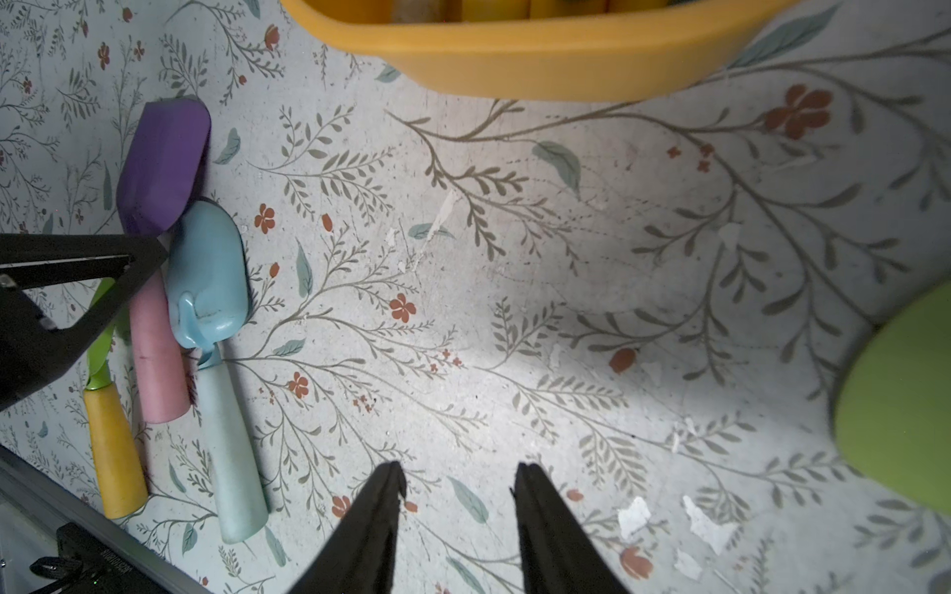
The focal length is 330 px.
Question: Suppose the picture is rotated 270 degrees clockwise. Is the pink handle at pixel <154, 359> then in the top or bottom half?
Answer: bottom

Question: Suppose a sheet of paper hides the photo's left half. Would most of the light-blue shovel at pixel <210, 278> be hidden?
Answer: yes

